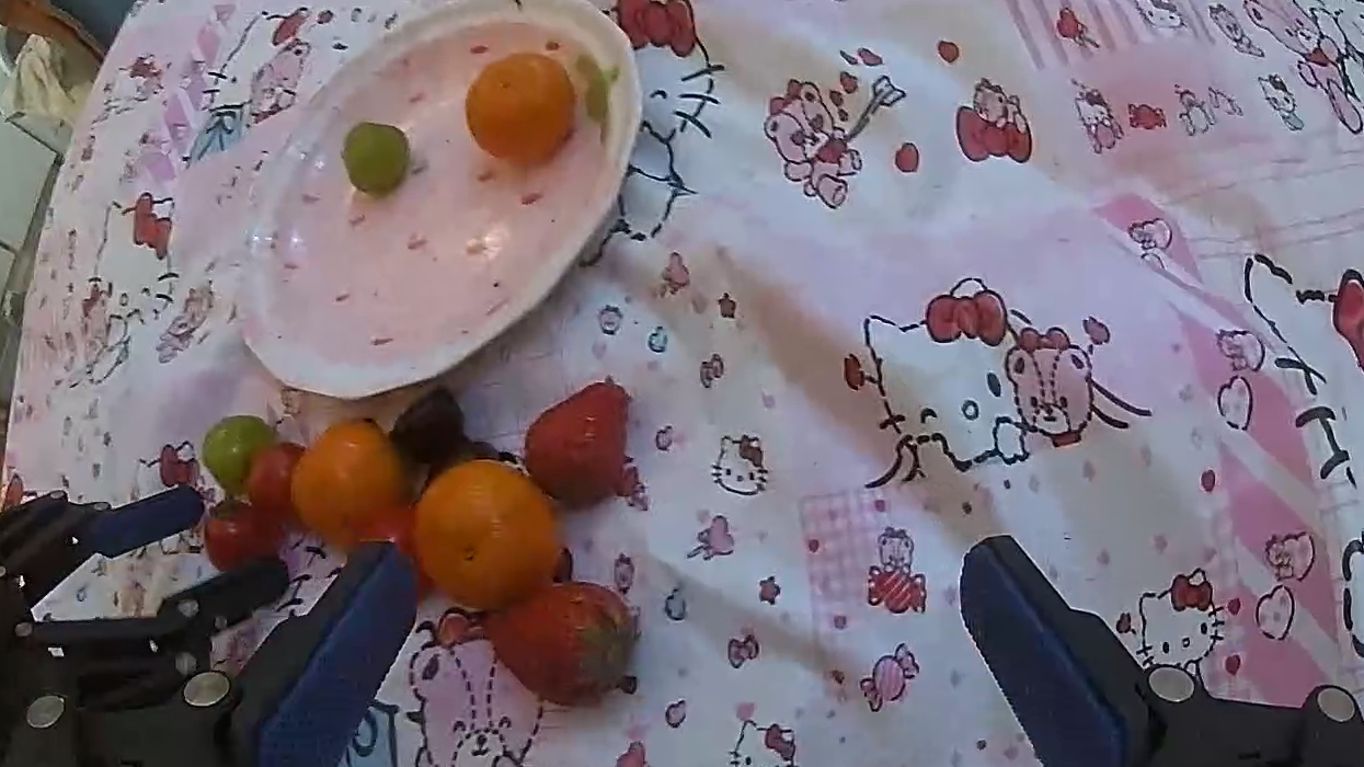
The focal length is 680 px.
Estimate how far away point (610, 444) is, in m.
0.191
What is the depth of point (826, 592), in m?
0.161
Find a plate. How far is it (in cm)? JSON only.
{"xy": [367, 295], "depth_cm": 25.8}
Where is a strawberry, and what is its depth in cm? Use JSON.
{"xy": [574, 448], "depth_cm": 18.6}
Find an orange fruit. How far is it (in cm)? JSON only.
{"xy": [489, 542], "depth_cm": 16.7}
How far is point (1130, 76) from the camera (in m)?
0.182
